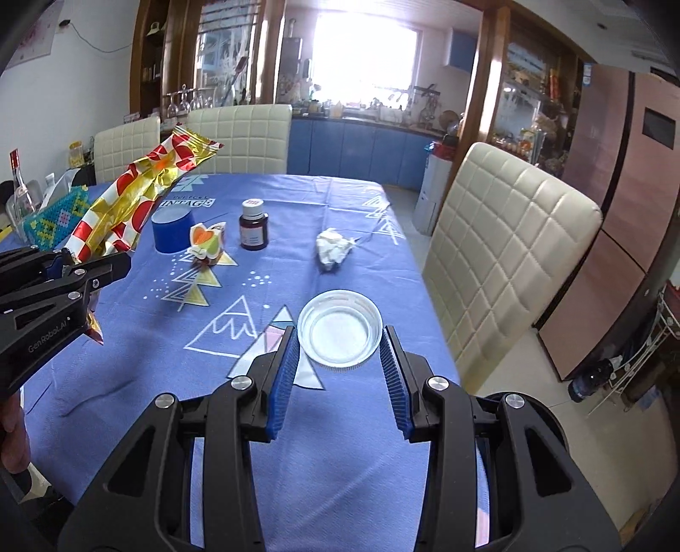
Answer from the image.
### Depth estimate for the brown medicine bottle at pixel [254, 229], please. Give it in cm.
35.7 cm.

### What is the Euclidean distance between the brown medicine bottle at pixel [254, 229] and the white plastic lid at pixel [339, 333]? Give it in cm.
27.7 cm.

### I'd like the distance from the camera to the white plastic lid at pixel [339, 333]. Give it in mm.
125 mm.

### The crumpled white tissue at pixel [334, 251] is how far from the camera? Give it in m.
0.341 m.

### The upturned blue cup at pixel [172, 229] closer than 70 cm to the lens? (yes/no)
Yes.

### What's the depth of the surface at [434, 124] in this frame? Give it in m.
3.055 m.

